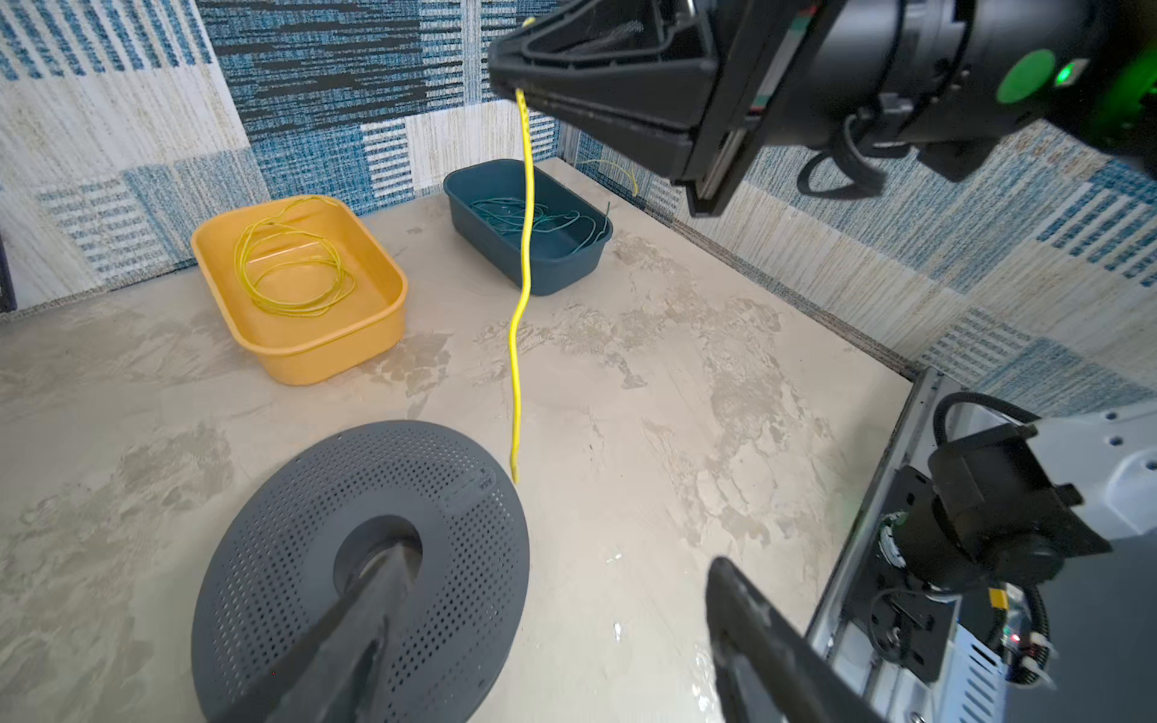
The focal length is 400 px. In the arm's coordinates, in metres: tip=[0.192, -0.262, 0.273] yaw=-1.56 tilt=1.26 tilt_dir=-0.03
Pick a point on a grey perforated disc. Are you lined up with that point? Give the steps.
Grey perforated disc: at (407, 470)
Spot straight below the gripper: (504, 717)
Gap right in the picture: about -0.087 m
Gap up in the picture: about 0.128 m
Picture right, in the arm's axes = (cos(yaw), sin(yaw)) = (cos(-1.56), sin(-1.56)) = (0.011, -1.000)
Picture up, in the arm's axes = (-sin(yaw), cos(yaw)) = (1.000, 0.011)
Move = gap right * picture right + gap up * picture up = -0.087 * (0.011, -1.000) + 0.128 * (1.000, 0.011) = (0.127, 0.088) m
New position = tip + move = (0.192, -0.262) + (0.127, 0.088) = (0.319, -0.174) m
Distance to move = sqrt(0.127^2 + 0.088^2) = 0.155 m
Lined up (within 0.02 m)? 0.155 >= 0.02, so no
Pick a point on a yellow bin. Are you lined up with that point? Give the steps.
Yellow bin: at (303, 347)
Spot straight below the gripper: (504, 717)
Gap right in the picture: about -0.204 m
Gap up in the picture: about 0.234 m
Picture right, in the arm's axes = (cos(yaw), sin(yaw)) = (cos(-1.56), sin(-1.56)) = (0.011, -1.000)
Picture up, in the arm's axes = (-sin(yaw), cos(yaw)) = (1.000, 0.011)
Move = gap right * picture right + gap up * picture up = -0.204 * (0.011, -1.000) + 0.234 * (1.000, 0.011) = (0.232, 0.207) m
New position = tip + move = (0.192, -0.262) + (0.232, 0.207) = (0.424, -0.055) m
Distance to move = sqrt(0.232^2 + 0.207^2) = 0.311 m
Lined up (within 0.02 m)? 0.311 >= 0.02, so no
